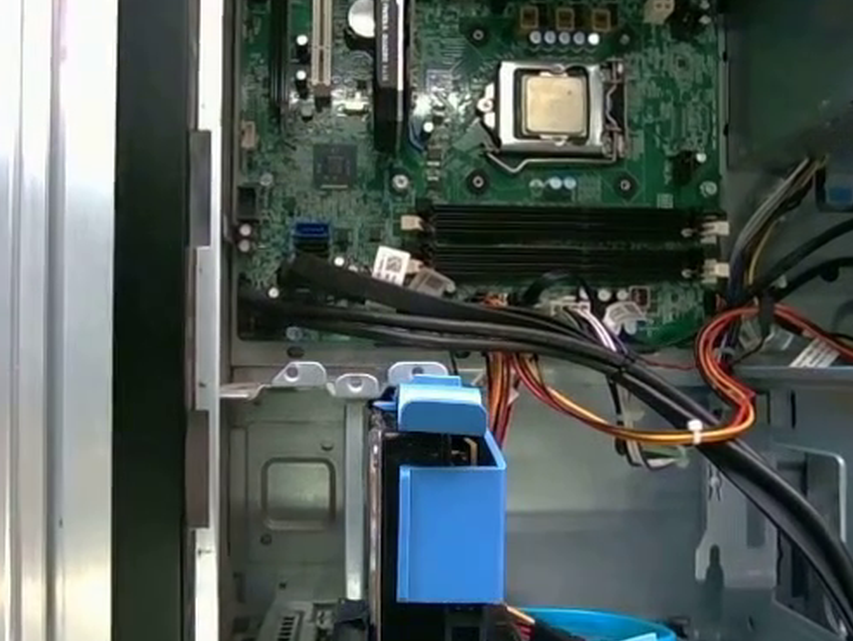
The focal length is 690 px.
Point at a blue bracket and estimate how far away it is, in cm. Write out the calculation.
Pixel: (454, 505)
Edges: (401, 490), (505, 489)
Apparent size = √((505 − 401)² + (490 − 489)²) = 104 px
True size ≈ 1.9 cm
Distance from the camera = focal length × true size ÷ apparent size = 690 × 1.9 ÷ 104 = 12.6 cm
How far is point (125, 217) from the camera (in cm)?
17.8
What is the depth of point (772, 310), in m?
0.304
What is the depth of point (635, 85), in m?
0.344
